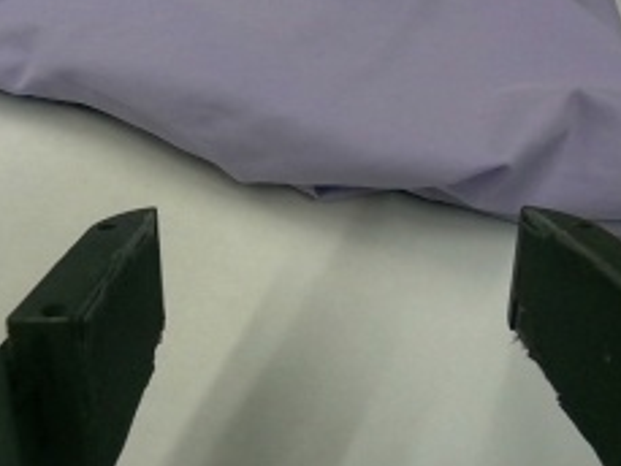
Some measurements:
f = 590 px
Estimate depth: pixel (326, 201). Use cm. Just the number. 17.0
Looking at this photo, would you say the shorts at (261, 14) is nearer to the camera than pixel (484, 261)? No
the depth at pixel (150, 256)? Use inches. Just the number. 3.6
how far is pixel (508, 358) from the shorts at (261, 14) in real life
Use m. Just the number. 0.134
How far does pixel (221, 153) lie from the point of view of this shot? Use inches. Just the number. 6.4
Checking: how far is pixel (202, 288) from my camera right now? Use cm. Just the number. 15.0
